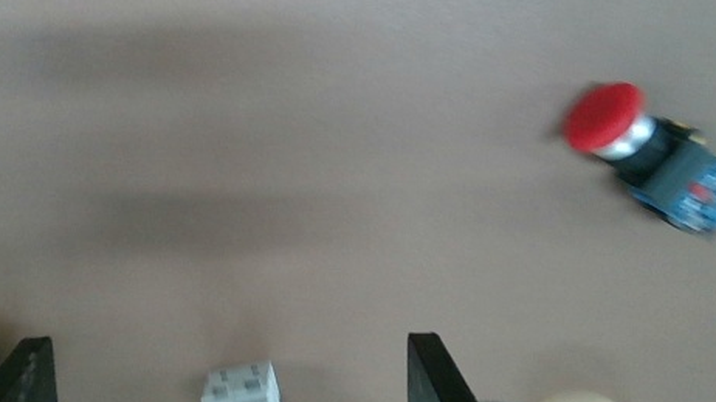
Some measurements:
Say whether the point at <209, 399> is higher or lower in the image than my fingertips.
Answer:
The point at <209, 399> is lower in the image.
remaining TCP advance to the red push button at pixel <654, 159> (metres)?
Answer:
It's 0.107 metres.
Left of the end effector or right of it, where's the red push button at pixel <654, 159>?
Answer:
I'm going with right.
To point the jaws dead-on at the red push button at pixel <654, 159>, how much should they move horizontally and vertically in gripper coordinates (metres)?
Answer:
Shift 0.185 metres right and 0.033 metres up.
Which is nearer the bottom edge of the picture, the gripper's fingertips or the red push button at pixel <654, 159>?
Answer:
The gripper's fingertips are closer to the bottom edge than the red push button at pixel <654, 159>.
